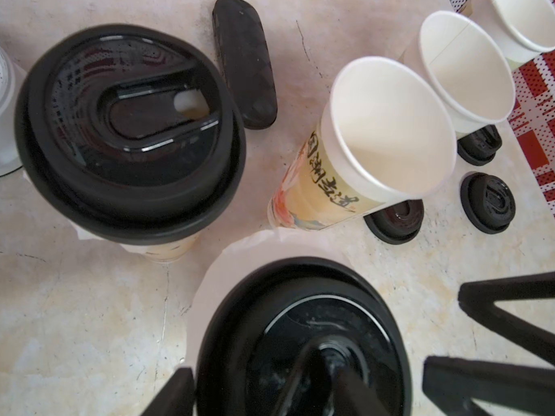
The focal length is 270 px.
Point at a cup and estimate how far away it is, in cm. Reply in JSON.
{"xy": [451, 52], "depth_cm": 22.5}
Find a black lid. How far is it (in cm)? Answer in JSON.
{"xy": [487, 196], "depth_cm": 39.4}
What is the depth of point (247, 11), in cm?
33.3
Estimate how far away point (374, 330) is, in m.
0.104
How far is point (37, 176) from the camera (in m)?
0.099
